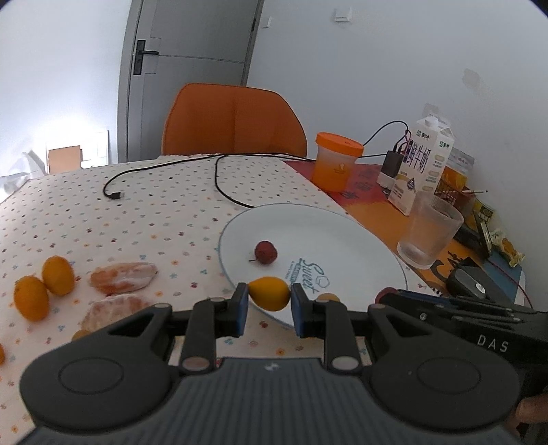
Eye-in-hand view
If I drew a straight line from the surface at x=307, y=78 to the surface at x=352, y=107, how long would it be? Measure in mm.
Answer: 352 millimeters
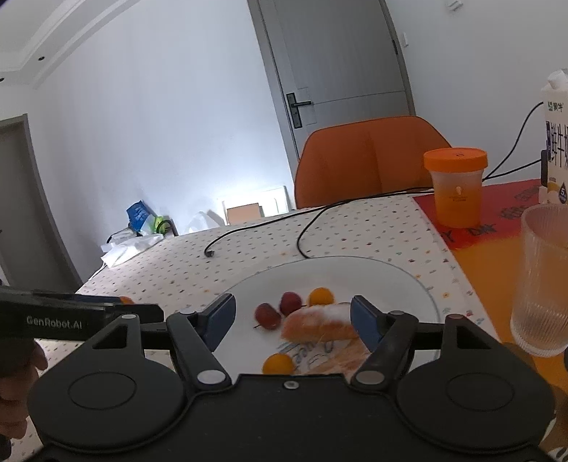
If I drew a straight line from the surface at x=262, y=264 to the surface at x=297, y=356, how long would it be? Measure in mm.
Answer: 196 millimeters
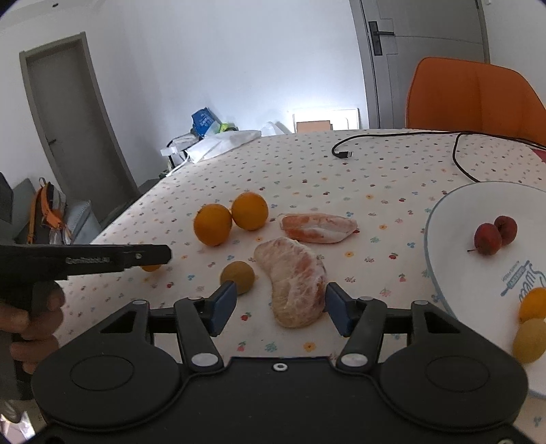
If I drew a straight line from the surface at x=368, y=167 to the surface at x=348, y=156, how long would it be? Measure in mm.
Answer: 45 millimeters
